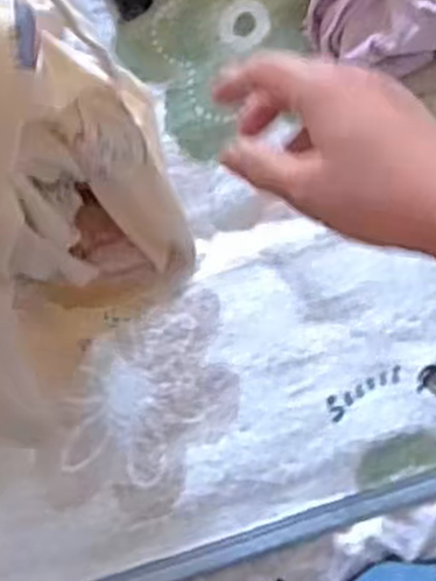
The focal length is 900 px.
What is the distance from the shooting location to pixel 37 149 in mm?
417

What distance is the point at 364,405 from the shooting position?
871mm

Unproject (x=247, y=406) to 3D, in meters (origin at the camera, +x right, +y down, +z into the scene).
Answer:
(0.029, 0.110, 0.874)

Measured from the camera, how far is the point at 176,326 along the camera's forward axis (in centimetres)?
89.8

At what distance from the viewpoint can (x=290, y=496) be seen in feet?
2.826

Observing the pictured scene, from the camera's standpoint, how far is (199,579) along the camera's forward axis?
2.815ft

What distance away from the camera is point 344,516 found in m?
0.865

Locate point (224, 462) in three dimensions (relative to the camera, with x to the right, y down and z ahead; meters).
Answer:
(0.007, 0.160, 0.866)

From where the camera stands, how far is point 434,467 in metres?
0.859

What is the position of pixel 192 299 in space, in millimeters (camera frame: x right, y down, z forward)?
(-24, 8, 902)

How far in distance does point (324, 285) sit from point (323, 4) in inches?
11.19

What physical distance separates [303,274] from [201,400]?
0.516 feet

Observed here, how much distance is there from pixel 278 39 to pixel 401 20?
134 millimetres

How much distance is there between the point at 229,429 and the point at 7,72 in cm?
60.8

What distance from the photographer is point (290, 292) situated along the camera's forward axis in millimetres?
888

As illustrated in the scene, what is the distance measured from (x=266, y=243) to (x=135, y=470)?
254 millimetres

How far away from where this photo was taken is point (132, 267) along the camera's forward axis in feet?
2.001
